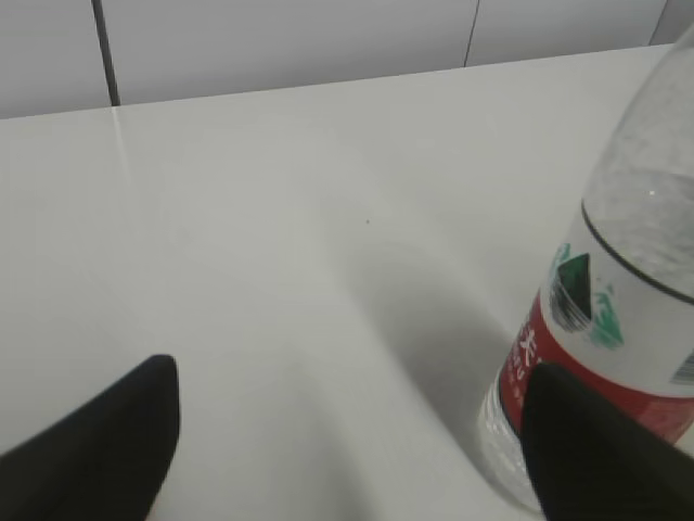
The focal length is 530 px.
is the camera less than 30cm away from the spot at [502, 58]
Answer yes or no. no
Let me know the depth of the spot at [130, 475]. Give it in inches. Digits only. 3.8
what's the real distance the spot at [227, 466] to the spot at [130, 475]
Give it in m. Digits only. 0.125
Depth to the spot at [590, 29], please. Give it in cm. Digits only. 69.2
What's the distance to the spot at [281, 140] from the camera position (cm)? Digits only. 42.7
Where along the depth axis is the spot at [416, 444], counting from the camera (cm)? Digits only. 22.6
